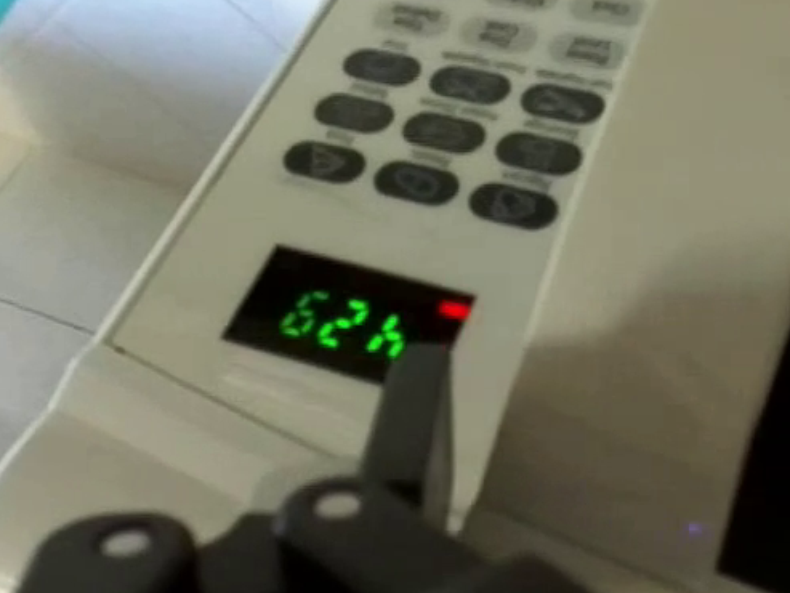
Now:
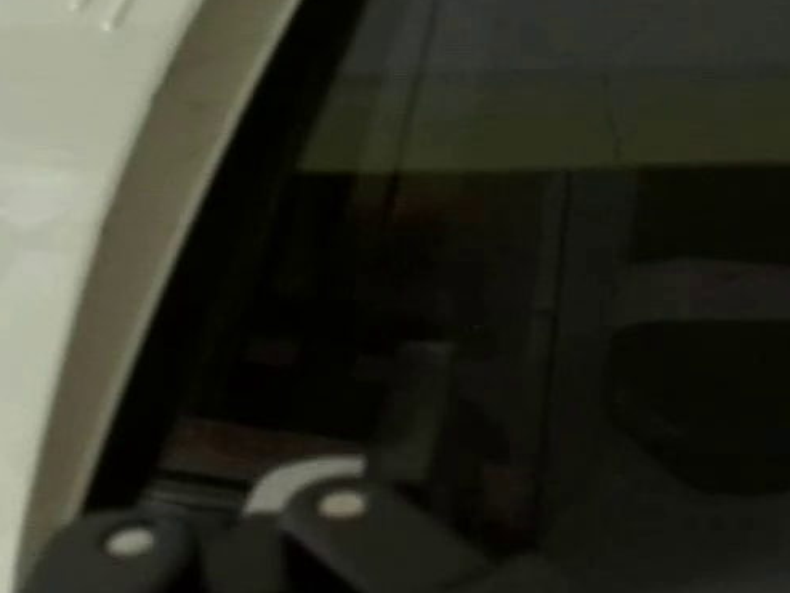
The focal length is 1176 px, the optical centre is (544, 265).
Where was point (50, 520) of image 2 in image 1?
[758, 464]
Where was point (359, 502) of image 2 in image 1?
on the gripper
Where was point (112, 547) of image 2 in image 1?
on the gripper
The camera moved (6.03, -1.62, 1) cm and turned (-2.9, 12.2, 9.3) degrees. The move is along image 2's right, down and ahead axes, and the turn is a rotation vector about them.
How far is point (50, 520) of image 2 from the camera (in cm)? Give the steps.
Match in image 1: (758, 464)
Lens distortion: small
Corrected for the turn = (758, 464) rotated by (2.9, -12.2, -9.3) degrees = (529, 384)
Disparity in x = 529 - 50 = 479 px
Pixels from centre = 529 - 544 = -15 px
Depth = (focal length * move right - pixels from centre * move ahead) / disparity = (1176 * 6.03 - (-15) * 1) / 479 = (7091.28 - (-15)) / 479 = 7106.28 / 479 = 14.8 cm
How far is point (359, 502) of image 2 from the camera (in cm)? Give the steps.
Match in image 1: it moves with the camera, so can't triangulate
Depth by eye ~ 11.6 cm
